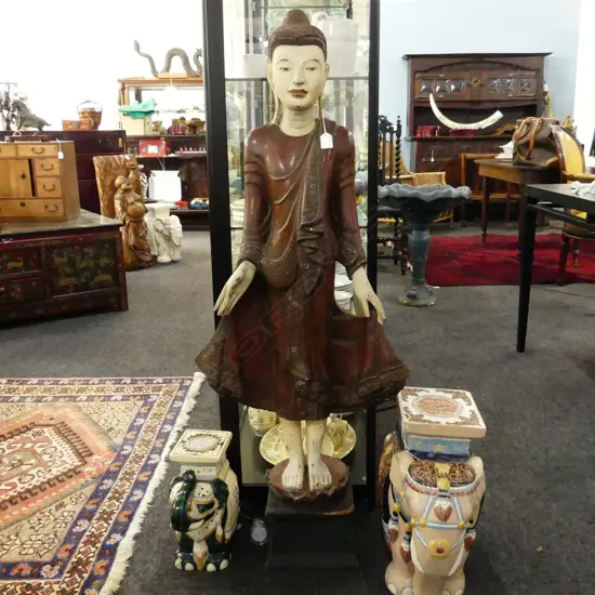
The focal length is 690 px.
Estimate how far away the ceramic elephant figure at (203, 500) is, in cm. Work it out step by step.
Opposite edges: (203, 429), (203, 571)
Physical size ~ 34.0 cm
Apparent size = 571 - 429 = 142 px
Distance from the camera = focal length * physical size / apparent size = 690 * 34.0 / 142 = 165.2 cm
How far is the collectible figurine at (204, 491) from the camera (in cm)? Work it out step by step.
Opposite edges: (203, 430), (203, 570)
Physical size ~ 33.7 cm
Apparent size = 570 - 430 = 140 px
Distance from the camera = focal length * physical size / apparent size = 690 * 33.7 / 140 = 166.1 cm
